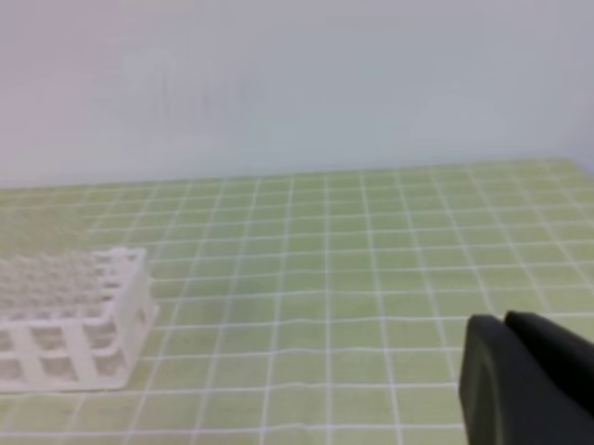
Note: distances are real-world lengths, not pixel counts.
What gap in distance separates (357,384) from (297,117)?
1.453 feet

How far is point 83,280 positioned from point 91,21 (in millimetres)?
414

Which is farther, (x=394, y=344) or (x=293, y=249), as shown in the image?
(x=293, y=249)

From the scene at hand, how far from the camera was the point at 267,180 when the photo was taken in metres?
0.776

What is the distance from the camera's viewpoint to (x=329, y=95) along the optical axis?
75.5 centimetres

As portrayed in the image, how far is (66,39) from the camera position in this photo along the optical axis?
0.735 metres

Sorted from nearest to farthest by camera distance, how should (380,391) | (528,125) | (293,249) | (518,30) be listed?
1. (380,391)
2. (293,249)
3. (518,30)
4. (528,125)

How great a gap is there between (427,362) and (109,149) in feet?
1.855

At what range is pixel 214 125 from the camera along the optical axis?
785 mm

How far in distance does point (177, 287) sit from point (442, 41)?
0.453 m

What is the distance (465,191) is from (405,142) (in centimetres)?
12.2

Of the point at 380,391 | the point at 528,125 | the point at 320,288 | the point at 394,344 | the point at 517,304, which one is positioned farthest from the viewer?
the point at 528,125

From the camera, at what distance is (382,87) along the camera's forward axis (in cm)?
74.8

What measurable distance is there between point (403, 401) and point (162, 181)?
51.2cm

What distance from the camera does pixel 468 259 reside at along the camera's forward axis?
1.865 ft

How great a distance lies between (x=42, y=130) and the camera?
80.2 centimetres

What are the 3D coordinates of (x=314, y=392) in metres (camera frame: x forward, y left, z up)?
(0.424, -0.020, -0.116)

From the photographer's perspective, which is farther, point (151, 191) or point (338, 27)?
point (151, 191)

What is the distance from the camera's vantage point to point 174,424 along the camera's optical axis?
1.338ft

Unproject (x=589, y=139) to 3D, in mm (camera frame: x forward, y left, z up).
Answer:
(763, -406, 133)

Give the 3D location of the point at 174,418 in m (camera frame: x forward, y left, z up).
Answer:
(0.412, 0.081, -0.131)

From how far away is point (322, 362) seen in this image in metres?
0.453

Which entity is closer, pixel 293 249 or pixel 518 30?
pixel 293 249
